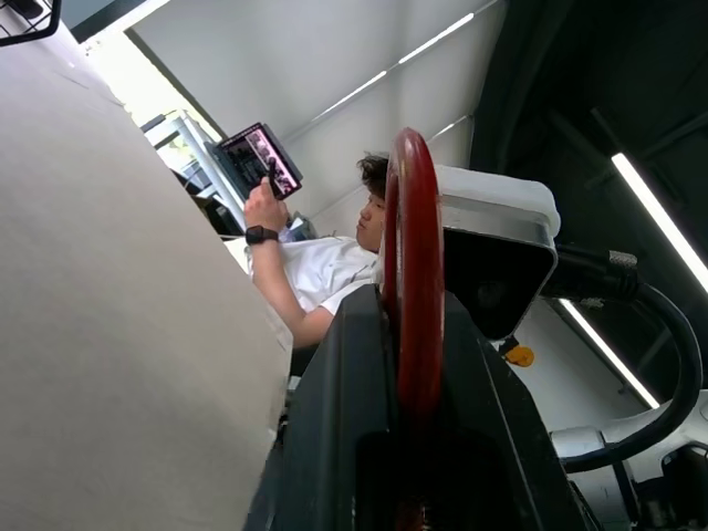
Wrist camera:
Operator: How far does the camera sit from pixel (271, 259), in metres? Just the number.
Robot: 0.985
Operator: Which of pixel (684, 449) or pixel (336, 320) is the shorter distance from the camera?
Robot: pixel (336, 320)
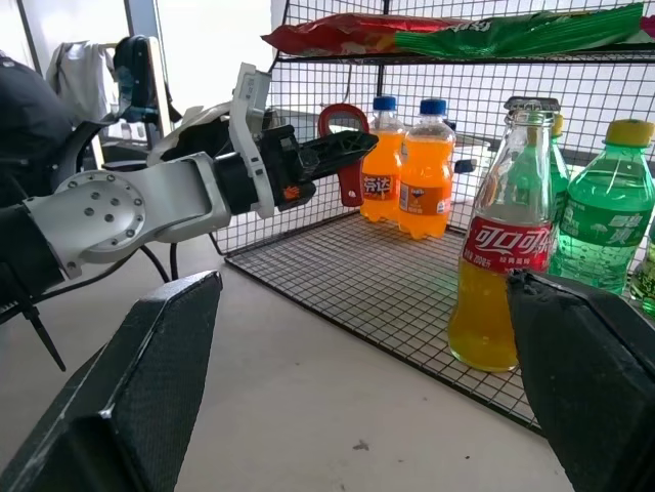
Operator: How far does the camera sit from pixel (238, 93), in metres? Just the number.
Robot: 0.300
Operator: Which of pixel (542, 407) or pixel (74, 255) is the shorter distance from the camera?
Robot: pixel (542, 407)
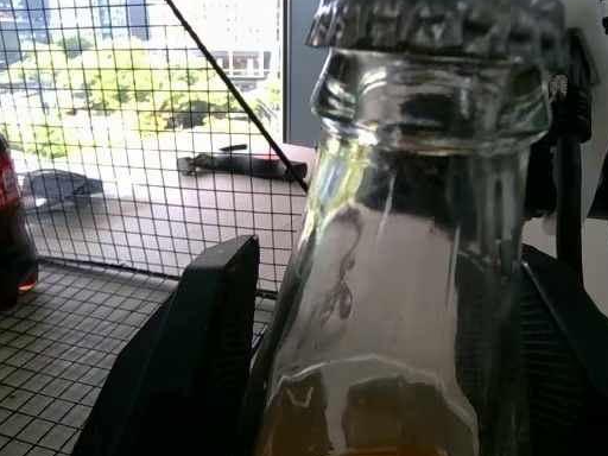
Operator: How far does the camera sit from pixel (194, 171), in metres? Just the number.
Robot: 0.569
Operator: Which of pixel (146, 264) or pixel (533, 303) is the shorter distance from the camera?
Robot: pixel (533, 303)
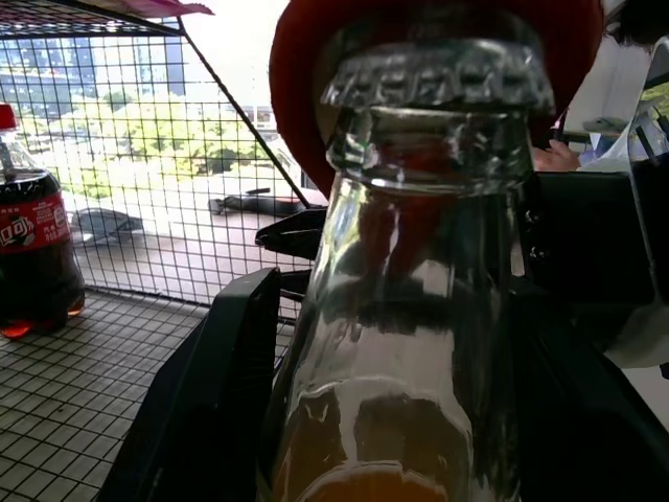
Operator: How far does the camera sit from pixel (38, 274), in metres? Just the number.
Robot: 0.280
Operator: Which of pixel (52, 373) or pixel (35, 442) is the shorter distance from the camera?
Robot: pixel (35, 442)
